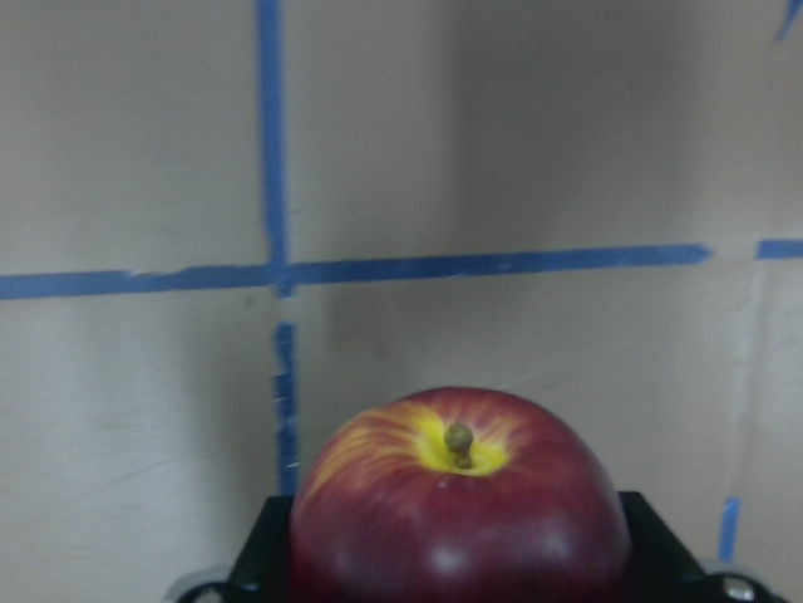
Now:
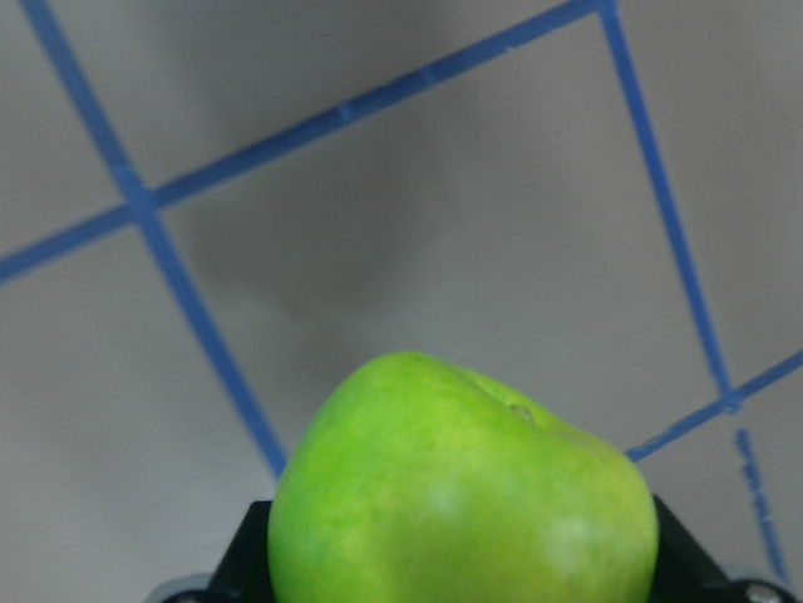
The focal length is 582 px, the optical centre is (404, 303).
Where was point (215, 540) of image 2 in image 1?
out of view
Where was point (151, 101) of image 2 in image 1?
out of view
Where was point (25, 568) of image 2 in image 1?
out of view
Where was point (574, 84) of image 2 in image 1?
out of view
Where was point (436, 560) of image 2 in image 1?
out of view
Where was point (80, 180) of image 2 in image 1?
out of view
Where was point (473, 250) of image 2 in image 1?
out of view
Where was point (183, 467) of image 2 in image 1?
out of view
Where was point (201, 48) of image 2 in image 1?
out of view
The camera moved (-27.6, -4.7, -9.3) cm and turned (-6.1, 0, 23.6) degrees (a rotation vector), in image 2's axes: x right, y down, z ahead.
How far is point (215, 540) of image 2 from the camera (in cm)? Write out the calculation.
Same point in image 1: out of view, so can't triangulate
Depth by eye ≈ 29.0 cm
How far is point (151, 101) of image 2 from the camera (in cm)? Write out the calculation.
Same point in image 1: out of view, so can't triangulate
Depth by eye ≈ 24.8 cm
